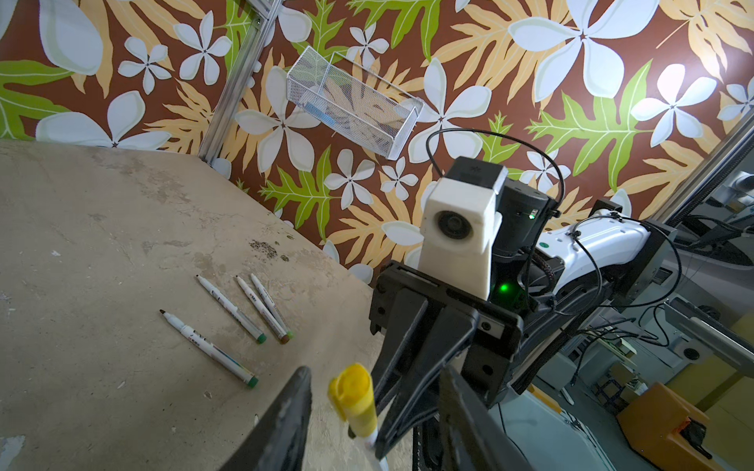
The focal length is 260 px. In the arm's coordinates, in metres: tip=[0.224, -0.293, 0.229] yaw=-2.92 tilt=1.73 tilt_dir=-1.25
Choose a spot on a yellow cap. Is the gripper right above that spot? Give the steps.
Yellow cap: at (349, 393)
Going straight down, the gripper lands at: (365, 397)
Gap right in the image ≈ -0.009 m
Gap up in the image ≈ -0.010 m
Image right, in the arm's axes = (cos(yaw), sin(yaw)) = (cos(-2.92), sin(-2.92)) = (-0.976, -0.220)
Image up, in the arm's axes = (-sin(yaw), cos(yaw)) = (0.220, -0.976)
Move = gap right * image right + gap up * image up = -0.009 * (-0.976, -0.220) + (-0.010) * (0.220, -0.976) = (0.007, 0.012) m
New position = tip + move = (0.224, -0.293) + (0.007, 0.012) = (0.231, -0.281) m
Distance to move = sqrt(0.007^2 + 0.012^2) = 0.014 m
Lined up (within 0.02 m)? 0.014 < 0.02, so yes
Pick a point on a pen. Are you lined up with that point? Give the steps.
Pen: at (205, 345)
Going straight down, the gripper lands at: (365, 397)
Gap right in the image ≈ -0.095 m
Gap up in the image ≈ 0.178 m
Image right, in the arm's axes = (cos(yaw), sin(yaw)) = (cos(-2.92), sin(-2.92)) = (-0.976, -0.220)
Image up, in the arm's axes = (-sin(yaw), cos(yaw)) = (0.220, -0.976)
Move = gap right * image right + gap up * image up = -0.095 * (-0.976, -0.220) + 0.178 * (0.220, -0.976) = (0.132, -0.153) m
New position = tip + move = (0.224, -0.293) + (0.132, -0.153) = (0.356, -0.446) m
Distance to move = sqrt(0.132^2 + (-0.153)^2) = 0.202 m
Lined up (within 0.02 m)? 0.202 >= 0.02, so no
